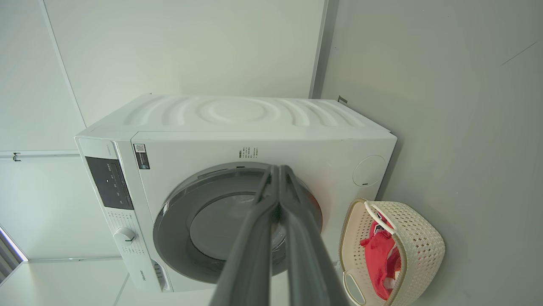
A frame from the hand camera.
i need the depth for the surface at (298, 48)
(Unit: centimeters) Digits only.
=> 88.9
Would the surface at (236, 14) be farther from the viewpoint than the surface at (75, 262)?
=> no
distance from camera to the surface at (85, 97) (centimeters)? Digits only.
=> 82.2
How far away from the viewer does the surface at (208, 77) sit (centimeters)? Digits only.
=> 87.6
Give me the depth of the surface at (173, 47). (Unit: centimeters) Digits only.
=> 80.0
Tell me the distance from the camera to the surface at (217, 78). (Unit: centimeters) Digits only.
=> 88.5
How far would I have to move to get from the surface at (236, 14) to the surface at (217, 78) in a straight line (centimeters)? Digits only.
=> 25.1
